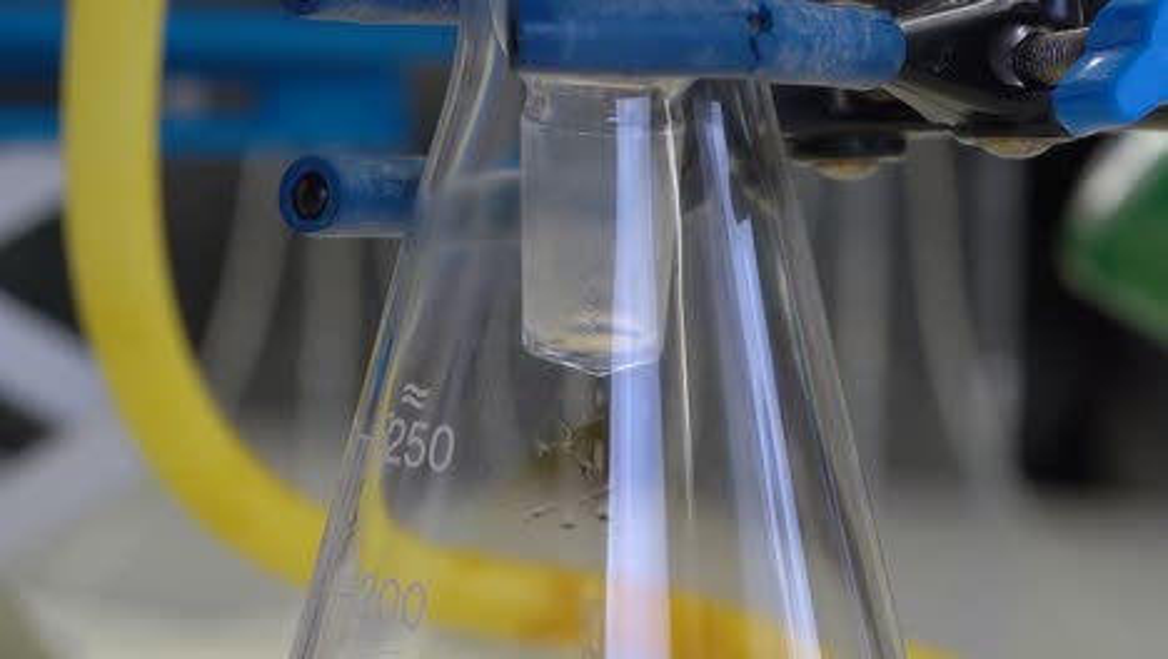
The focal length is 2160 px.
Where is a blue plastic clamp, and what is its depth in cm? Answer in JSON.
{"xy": [350, 195], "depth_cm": 25.5}
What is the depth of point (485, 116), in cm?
25.6
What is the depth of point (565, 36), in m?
0.214
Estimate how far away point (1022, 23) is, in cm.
24.8
